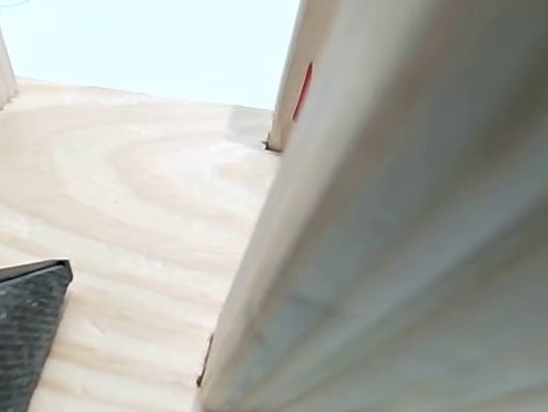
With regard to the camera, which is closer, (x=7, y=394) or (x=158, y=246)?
(x=7, y=394)

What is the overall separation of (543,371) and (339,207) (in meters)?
0.035

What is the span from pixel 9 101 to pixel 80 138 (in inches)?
1.56

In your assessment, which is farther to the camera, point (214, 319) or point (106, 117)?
point (106, 117)

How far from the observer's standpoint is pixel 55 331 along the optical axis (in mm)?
84

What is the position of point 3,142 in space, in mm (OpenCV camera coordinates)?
(-96, -22, 145)

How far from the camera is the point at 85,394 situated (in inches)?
3.06

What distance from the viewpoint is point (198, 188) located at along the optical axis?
0.136 metres

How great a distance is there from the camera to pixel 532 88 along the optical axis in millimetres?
36

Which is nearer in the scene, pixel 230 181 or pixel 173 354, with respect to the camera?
pixel 173 354

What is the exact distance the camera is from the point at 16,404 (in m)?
0.068

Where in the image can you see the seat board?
(94, 211)

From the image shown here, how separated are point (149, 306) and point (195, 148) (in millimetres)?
74

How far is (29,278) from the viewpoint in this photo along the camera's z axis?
0.248 feet

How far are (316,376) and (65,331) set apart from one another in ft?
0.208

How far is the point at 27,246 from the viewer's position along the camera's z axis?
0.352 ft

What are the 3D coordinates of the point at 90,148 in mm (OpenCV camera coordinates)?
(-66, -20, 147)

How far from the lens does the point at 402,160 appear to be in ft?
0.133
